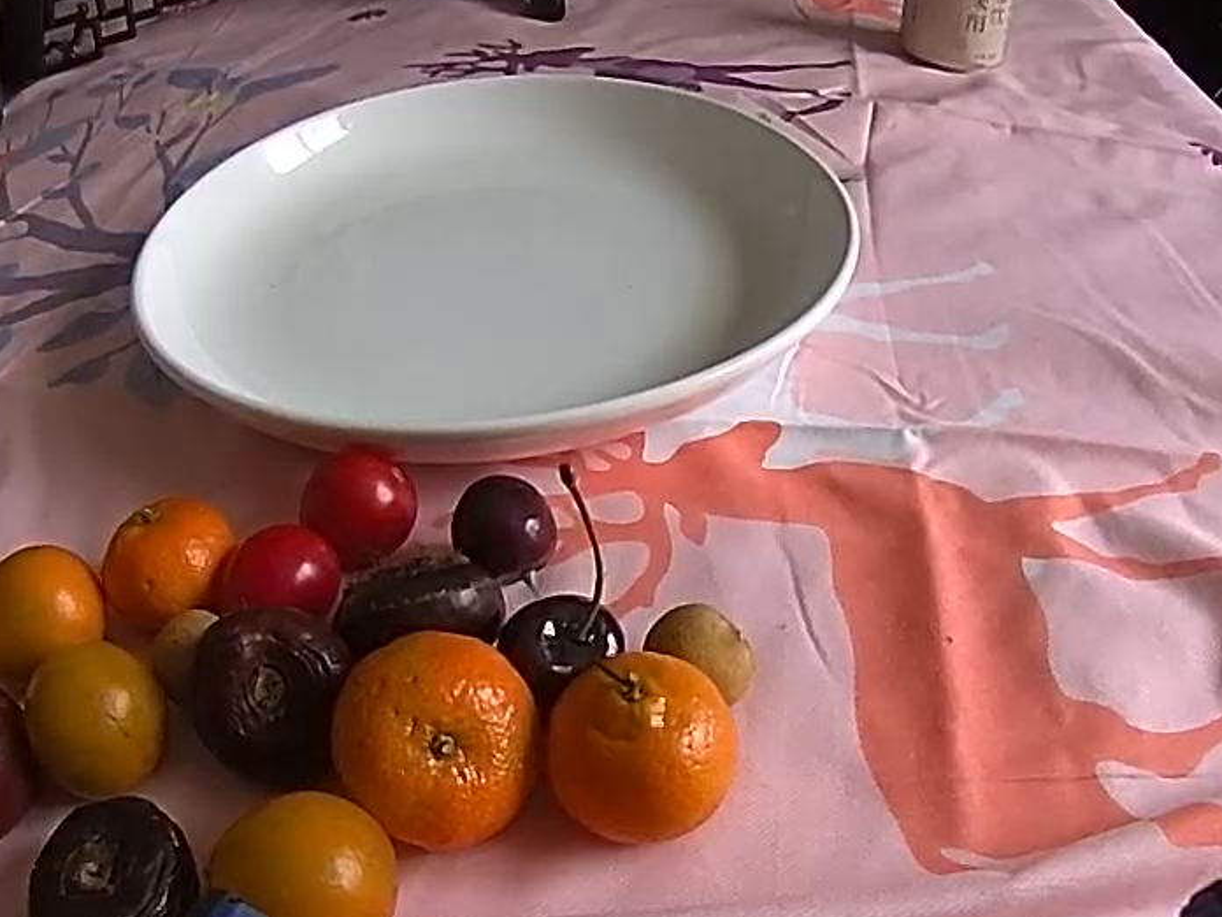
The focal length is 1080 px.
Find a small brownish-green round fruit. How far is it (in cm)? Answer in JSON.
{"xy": [690, 633], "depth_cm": 24.7}
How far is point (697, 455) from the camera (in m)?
0.321
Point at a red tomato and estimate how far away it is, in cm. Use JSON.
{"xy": [290, 570], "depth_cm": 25.1}
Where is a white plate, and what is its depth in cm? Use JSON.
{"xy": [504, 267], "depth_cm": 37.8}
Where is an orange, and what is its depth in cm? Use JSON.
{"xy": [438, 719], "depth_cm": 20.9}
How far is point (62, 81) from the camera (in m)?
0.550
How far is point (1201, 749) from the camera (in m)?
0.253
